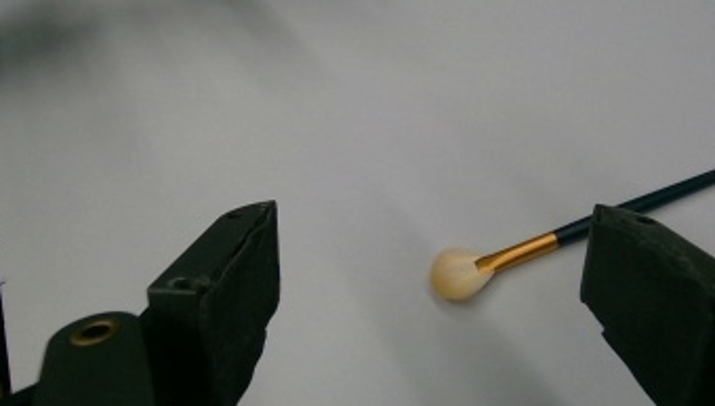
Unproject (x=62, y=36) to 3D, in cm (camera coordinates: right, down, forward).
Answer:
(-24.6, -13.9, 39.4)

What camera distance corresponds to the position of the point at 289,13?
336 millimetres

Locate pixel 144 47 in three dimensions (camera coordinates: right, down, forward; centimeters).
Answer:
(-16.3, -11.9, 35.7)

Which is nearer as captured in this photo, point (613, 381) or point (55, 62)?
point (613, 381)

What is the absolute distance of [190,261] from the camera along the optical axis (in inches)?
2.94

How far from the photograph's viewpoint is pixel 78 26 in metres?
0.397

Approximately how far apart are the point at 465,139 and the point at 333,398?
5.41 inches

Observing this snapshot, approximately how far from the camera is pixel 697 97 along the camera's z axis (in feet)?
0.696

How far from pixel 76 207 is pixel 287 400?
7.10 inches

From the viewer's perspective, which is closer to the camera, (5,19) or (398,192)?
(398,192)

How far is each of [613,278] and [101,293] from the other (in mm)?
235

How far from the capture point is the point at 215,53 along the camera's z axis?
1.082ft

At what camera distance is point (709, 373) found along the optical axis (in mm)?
64

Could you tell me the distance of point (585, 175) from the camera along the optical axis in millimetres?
204

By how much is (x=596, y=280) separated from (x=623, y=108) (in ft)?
0.542

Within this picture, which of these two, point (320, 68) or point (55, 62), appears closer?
point (320, 68)

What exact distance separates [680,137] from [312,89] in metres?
0.200

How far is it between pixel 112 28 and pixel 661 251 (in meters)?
0.427

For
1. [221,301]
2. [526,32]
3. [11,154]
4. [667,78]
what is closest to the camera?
[221,301]

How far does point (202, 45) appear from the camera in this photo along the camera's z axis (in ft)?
1.116

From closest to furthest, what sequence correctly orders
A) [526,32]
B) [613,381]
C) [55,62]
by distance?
1. [613,381]
2. [526,32]
3. [55,62]

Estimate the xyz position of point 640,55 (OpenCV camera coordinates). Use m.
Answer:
(0.153, -0.080, 0.235)

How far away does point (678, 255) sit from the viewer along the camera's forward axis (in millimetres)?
71
